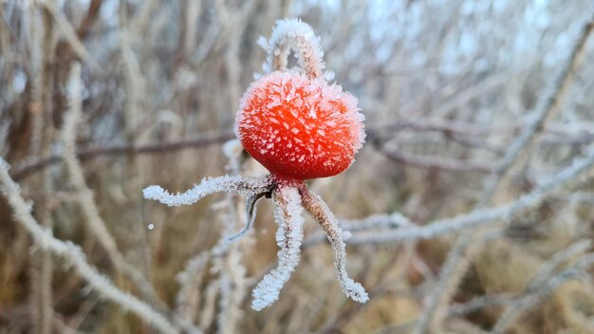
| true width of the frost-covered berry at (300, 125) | 0.8 inches |
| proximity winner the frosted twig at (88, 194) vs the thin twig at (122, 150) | the frosted twig |
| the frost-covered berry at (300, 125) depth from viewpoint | 5.2 inches |
